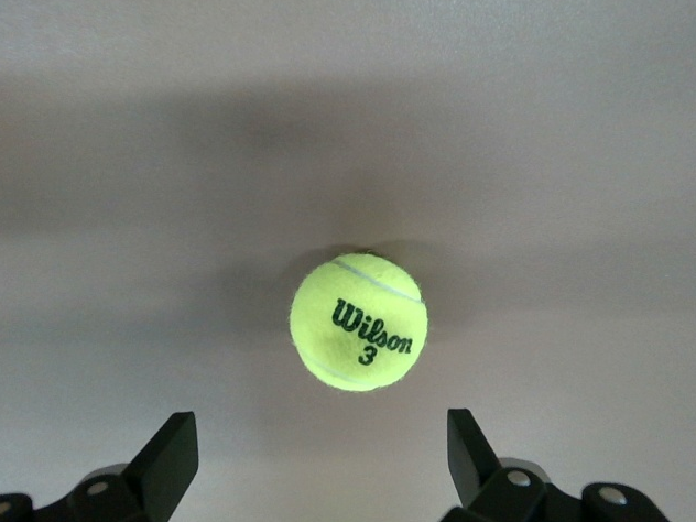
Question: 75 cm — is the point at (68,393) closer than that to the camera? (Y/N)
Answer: Y

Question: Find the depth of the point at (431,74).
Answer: About 18.9 cm

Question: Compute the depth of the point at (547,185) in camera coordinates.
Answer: About 20.7 cm

